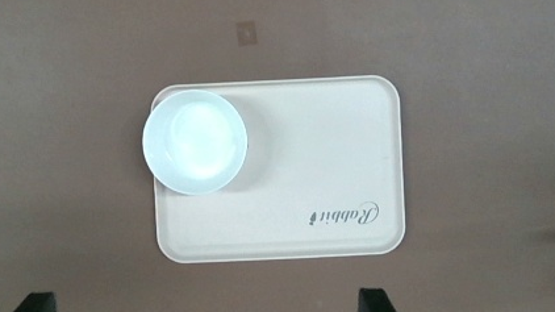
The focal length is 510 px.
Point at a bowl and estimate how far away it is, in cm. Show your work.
Pixel: (195, 130)
Endpoints: (142, 142), (246, 142)
Size in pixels = 246 - 142 = 104 px
Actual size ≈ 12.0 cm
Distance from the camera = focal length * actual size / size in pixels = 510 * 12.0 / 104 = 58.8 cm
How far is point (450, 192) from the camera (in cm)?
63.0
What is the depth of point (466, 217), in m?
0.630
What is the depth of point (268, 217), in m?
0.633
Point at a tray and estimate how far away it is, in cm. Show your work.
Pixel: (318, 187)
Endpoints: (273, 81), (282, 259)
Size in pixels = sqrt((282 - 273)^2 + (259 - 81)^2) = 178 px
Actual size ≈ 22.0 cm
Distance from the camera = focal length * actual size / size in pixels = 510 * 22.0 / 178 = 63.0 cm
